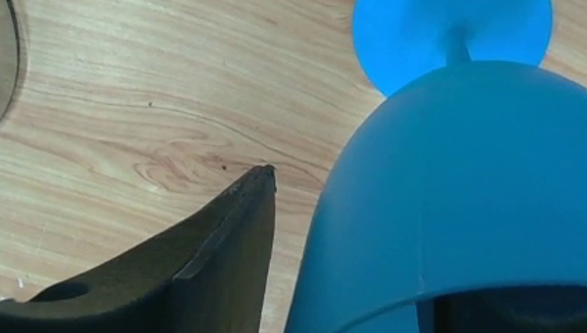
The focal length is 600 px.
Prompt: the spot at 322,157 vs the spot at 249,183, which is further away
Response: the spot at 322,157

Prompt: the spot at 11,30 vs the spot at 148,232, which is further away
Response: the spot at 148,232

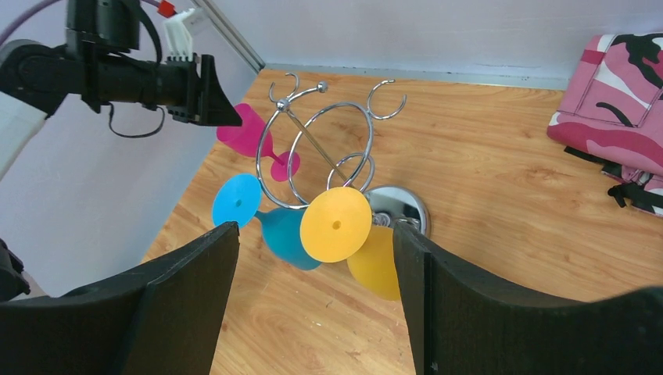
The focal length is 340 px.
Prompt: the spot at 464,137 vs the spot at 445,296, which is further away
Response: the spot at 464,137

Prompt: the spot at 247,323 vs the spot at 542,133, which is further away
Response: the spot at 247,323

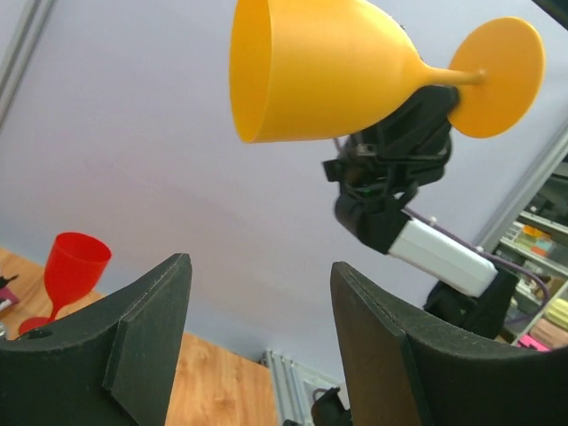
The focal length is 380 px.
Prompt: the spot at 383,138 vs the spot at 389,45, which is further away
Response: the spot at 383,138

